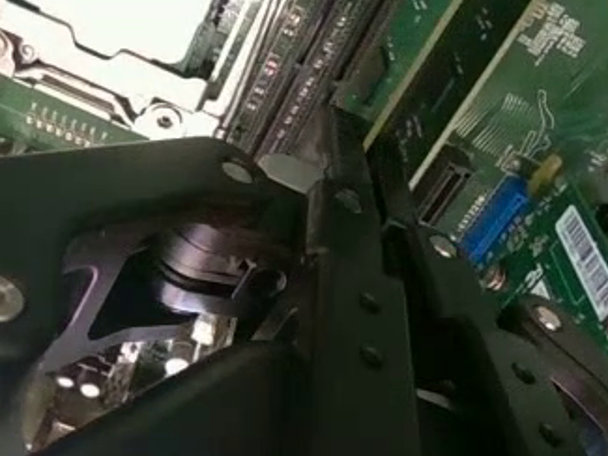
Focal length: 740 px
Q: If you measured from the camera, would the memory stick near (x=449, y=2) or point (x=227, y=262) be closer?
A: point (x=227, y=262)
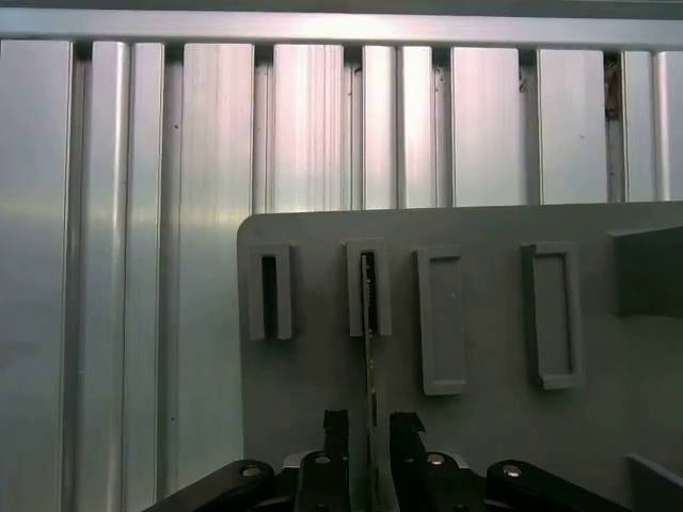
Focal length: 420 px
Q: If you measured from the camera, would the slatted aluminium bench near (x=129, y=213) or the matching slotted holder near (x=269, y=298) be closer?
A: the matching slotted holder
